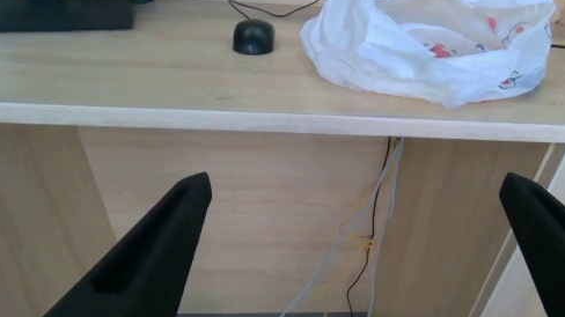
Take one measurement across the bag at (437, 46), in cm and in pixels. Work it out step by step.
Actual size ≈ 29.7 cm
Edges: (303, 46), (550, 46)
Size in the image = 550 - 303 = 247 px
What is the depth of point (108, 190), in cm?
96.4
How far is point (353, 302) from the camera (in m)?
1.276
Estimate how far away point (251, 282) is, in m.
1.222
